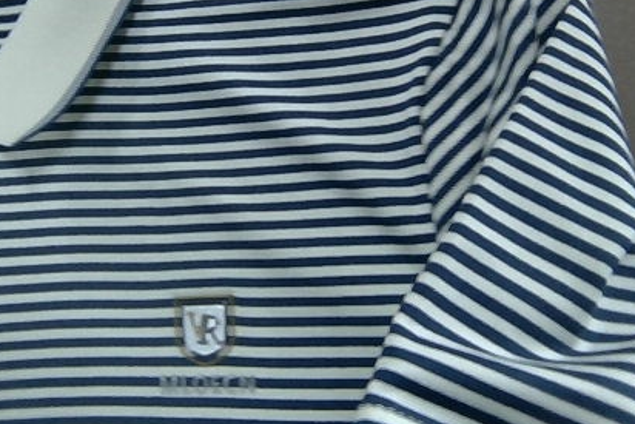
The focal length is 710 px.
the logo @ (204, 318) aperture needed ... 0.8 inches
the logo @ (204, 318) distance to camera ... 9.2 inches
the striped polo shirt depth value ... 9.5 inches
